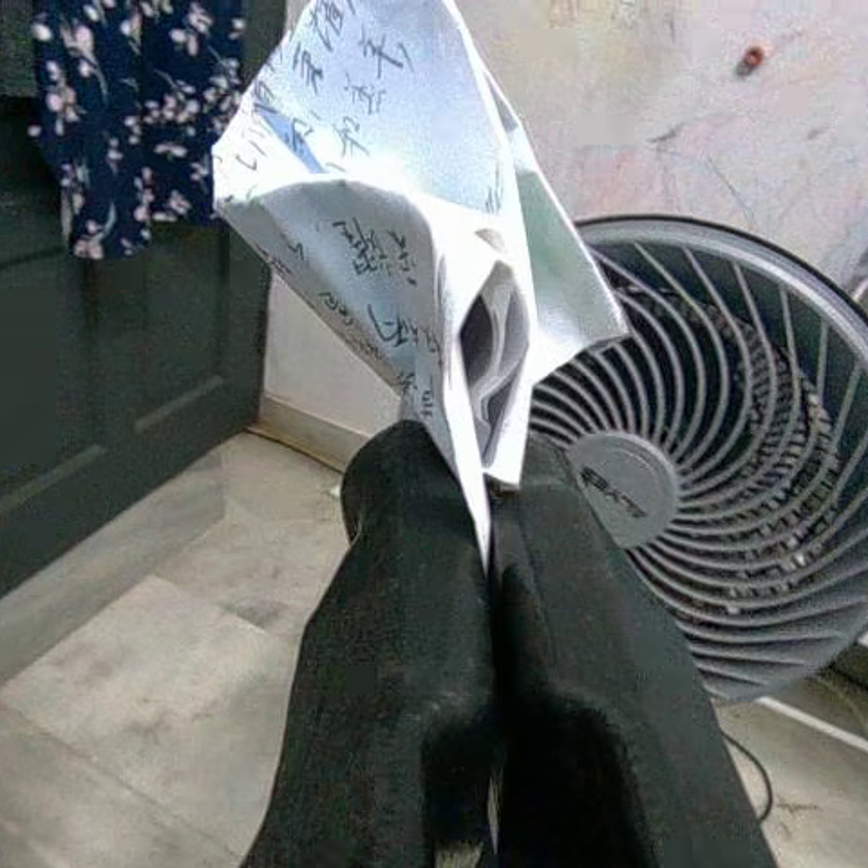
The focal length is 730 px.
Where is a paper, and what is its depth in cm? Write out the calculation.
Location: (405, 131)
Edge pixels: (334, 330), (540, 172)
Apparent span = sqrt((540 - 334)**2 + (330 - 172)**2) = 260 px
True span ~ 3.6 cm
Depth = focal length * true span / apparent span = 730 * 3.6 / 260 = 10.1 cm
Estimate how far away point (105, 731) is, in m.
0.872
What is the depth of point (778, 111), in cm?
89.9
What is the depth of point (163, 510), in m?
1.193
